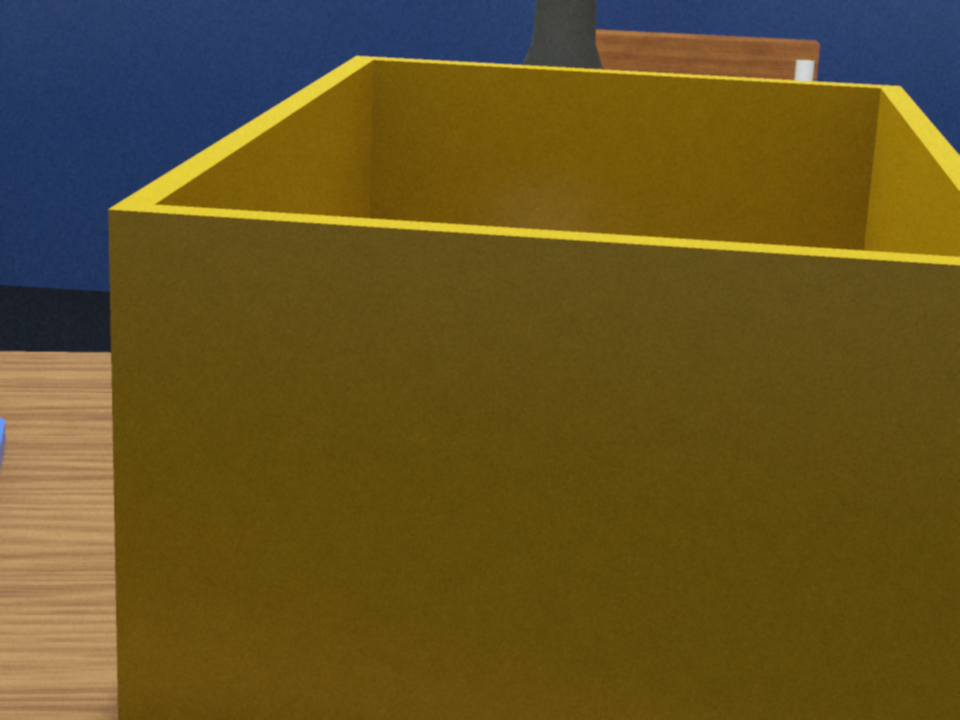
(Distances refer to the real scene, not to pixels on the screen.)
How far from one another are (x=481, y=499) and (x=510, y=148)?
1.224ft

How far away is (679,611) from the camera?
0.510 meters

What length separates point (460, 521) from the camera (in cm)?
51.0

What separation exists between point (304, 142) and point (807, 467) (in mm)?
290

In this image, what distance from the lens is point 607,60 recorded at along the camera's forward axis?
9.059 ft

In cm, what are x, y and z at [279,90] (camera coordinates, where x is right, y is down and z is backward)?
(-48.3, -64.9, -425.7)

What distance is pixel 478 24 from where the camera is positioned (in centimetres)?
417.4

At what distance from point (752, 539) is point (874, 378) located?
5.8cm

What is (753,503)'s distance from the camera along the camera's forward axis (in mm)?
498

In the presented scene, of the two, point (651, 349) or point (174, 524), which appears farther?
point (174, 524)

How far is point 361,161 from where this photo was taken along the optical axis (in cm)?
83.6

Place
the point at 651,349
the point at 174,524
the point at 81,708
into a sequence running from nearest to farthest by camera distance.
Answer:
the point at 651,349, the point at 174,524, the point at 81,708

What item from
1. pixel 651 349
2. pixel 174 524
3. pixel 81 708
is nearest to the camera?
pixel 651 349

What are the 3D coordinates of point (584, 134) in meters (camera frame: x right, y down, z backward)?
(0.050, -0.108, -0.846)

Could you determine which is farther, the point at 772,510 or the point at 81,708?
the point at 81,708

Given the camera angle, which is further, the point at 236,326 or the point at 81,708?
the point at 81,708

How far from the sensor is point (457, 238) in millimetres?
487

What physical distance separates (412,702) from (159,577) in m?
0.084

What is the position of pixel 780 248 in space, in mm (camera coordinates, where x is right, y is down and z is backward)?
(82, -30, -483)

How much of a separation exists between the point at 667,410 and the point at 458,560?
7.6cm

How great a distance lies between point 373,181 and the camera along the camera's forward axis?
865mm

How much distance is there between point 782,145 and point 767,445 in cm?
37.1

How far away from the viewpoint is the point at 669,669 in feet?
1.691
